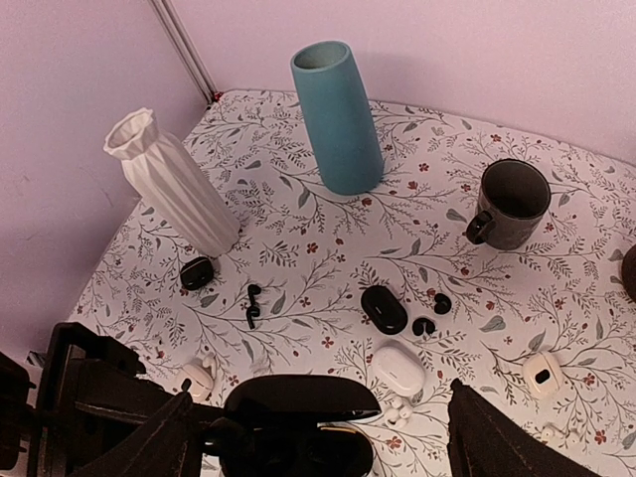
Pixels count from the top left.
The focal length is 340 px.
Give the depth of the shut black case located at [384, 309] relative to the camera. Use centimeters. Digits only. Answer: 38.5
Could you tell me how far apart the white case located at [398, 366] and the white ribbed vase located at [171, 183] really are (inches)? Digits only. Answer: 13.0
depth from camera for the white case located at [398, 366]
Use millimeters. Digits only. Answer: 347
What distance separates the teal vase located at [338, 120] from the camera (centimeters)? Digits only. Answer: 38.7
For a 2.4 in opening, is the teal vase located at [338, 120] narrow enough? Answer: no
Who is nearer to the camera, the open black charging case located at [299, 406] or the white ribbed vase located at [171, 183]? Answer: open black charging case
